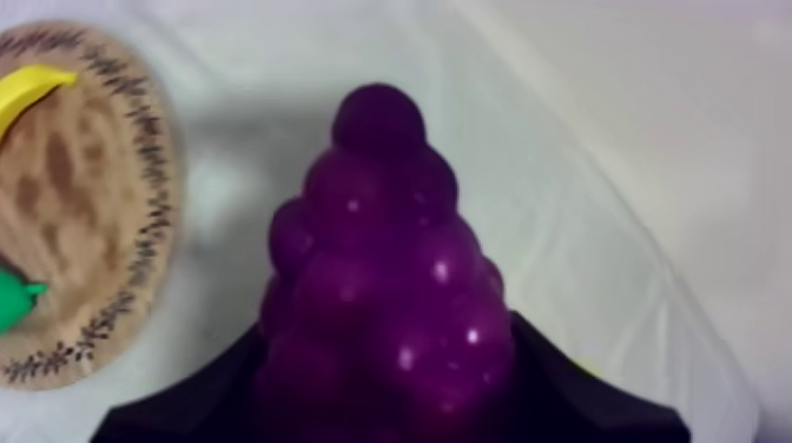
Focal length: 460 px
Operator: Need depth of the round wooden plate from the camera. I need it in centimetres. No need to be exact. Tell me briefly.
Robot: Roughly 29 cm.
